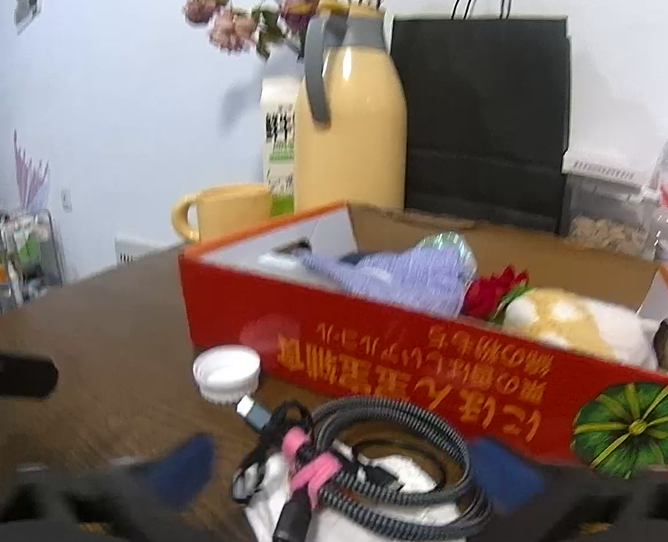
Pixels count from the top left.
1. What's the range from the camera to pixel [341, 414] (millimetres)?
198 millimetres
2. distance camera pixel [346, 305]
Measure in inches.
8.6 inches
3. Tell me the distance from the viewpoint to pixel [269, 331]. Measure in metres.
0.257 metres
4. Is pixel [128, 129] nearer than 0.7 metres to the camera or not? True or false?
False
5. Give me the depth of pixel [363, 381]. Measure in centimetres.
23.0 centimetres
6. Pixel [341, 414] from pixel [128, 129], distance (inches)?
47.0 inches
